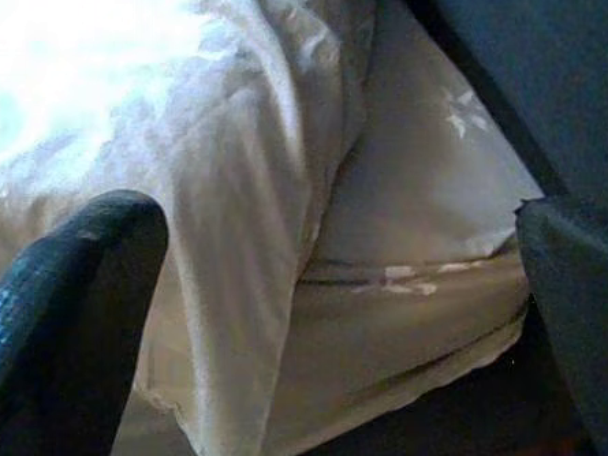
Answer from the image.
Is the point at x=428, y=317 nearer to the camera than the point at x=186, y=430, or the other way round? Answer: The point at x=186, y=430.
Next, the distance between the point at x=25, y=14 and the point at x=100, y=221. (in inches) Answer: Approximately 16.2 in.
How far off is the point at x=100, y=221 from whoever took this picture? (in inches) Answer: Approximately 3.3 in.
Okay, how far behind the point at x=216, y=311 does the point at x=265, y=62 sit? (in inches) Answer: Approximately 2.6 in.
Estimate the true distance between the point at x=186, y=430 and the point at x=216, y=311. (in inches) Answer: Approximately 2.9 in.
